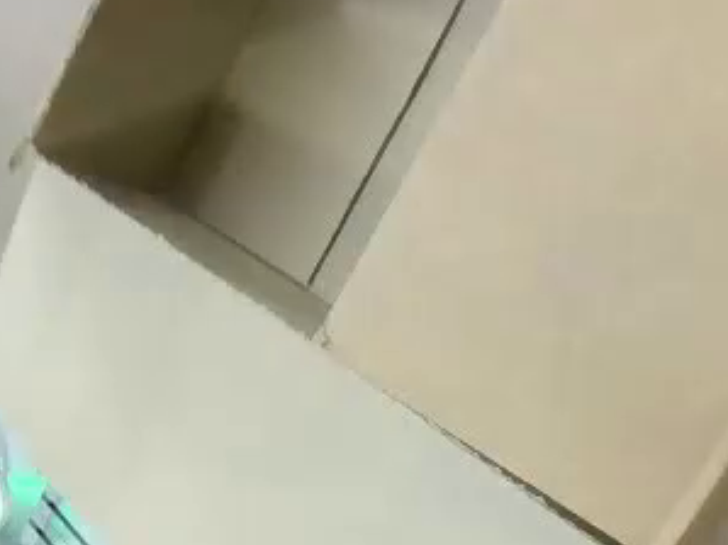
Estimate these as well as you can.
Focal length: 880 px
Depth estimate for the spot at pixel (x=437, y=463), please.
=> 29.0 cm.
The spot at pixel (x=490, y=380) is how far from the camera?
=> 25.7 cm.
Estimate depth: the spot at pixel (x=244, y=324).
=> 34.1 cm.
